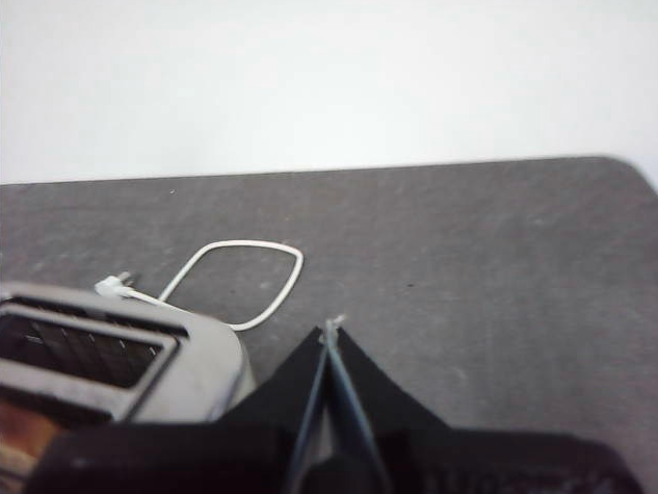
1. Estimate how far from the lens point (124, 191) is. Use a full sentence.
The scene depth at point (124, 191) is 79.9 cm.
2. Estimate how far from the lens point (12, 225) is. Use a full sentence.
The scene depth at point (12, 225) is 75.0 cm.
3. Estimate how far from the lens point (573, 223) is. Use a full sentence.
The scene depth at point (573, 223) is 64.3 cm.
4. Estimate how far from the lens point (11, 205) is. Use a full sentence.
The scene depth at point (11, 205) is 79.5 cm.
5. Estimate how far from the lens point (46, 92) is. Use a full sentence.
The scene depth at point (46, 92) is 74.2 cm.
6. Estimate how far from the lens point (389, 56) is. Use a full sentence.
The scene depth at point (389, 56) is 68.9 cm.
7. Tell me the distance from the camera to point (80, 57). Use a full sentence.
The camera sees point (80, 57) at a depth of 70.7 cm.
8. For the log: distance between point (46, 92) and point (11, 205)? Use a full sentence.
The estimated distance from point (11, 205) to point (46, 92) is 20.1 cm.
